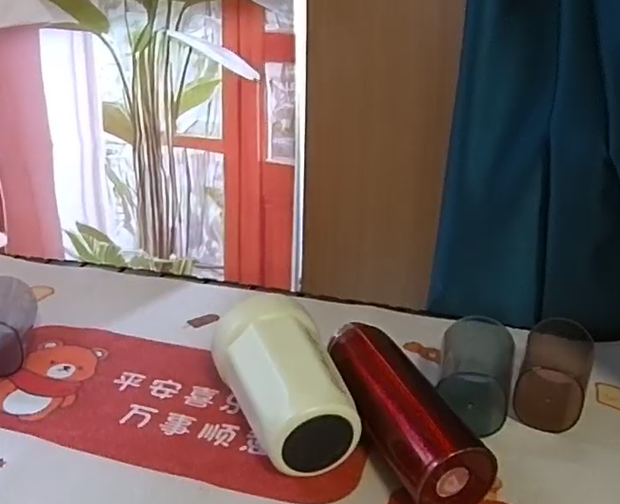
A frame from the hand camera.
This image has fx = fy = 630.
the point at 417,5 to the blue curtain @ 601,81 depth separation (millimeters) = 168
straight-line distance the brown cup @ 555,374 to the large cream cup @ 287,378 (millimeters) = 221
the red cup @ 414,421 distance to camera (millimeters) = 425
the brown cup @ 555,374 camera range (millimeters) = 483
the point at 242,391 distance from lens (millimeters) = 462
